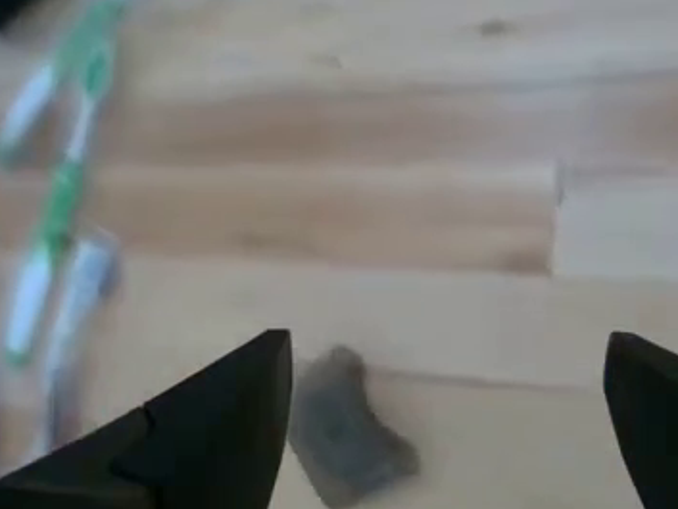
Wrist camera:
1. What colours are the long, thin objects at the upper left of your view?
green and white
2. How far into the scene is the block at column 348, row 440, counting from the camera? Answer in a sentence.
Relative to the camera, the block at column 348, row 440 sits at a depth of 269mm.
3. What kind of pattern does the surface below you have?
wood grain with plank seams
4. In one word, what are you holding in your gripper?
Nothing
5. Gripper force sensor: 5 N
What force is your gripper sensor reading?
My gripper force sensor reads 5 N.
